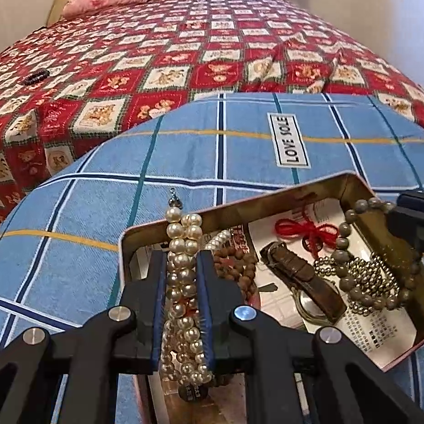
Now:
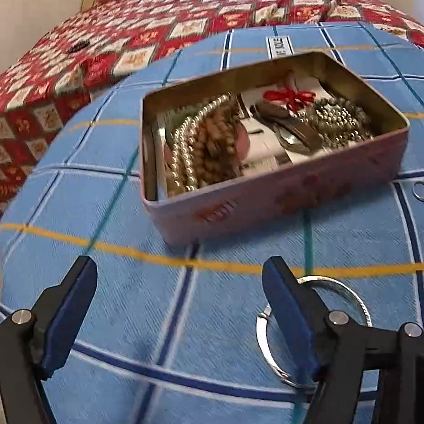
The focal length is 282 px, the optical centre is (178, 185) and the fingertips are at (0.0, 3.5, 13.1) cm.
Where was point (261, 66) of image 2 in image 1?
[280, 194]
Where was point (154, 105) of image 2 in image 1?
[137, 239]
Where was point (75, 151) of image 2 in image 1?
[28, 283]
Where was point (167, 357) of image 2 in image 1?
out of view
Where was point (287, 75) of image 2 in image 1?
[307, 199]
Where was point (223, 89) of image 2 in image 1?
[228, 222]
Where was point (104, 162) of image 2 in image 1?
[67, 314]
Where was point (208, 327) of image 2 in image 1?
out of view
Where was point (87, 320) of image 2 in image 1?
out of view
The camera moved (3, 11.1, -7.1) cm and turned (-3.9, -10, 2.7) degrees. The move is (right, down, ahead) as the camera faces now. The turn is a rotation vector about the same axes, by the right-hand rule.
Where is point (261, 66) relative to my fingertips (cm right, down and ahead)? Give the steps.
Match in image 1: (280, 194)
Lens distortion: too large to triangulate
Depth ~ 26.3 cm
Right of the camera ~ 8.6 cm
Down from the camera ~ -12.3 cm
Offset = (right, down, depth) - fingertips = (8.6, -12.3, 26.3) - (0.0, 3.5, 13.1) = (8.6, -15.8, 13.2) cm
Between the fingers? no
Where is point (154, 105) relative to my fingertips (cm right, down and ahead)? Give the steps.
Match in image 1: (137, 239)
Lens distortion: small
Without the rotation = (137, 239) rotated by (3.9, 10, -2.7) degrees = (189, 220)
Parallax in y = 220 - 105 = 115 px
Pixels from centre = 220 - 185 = 35 px
Depth = (focal length * move down - pixels from centre * move ahead) / parallax = (282 * 11.1 - 35 * (-7.1)) / 115 = (3130.2 - (-248.5)) / 115 = 3378.7 / 115 = 29.4 cm
Right of the camera ~ -2.5 cm
Down from the camera ~ -8.6 cm
Offset = (right, down, depth) - fingertips = (-2.5, -8.6, 29.4) - (0.0, 3.5, 13.1) = (-2.5, -12.1, 16.3) cm
Between the fingers? no
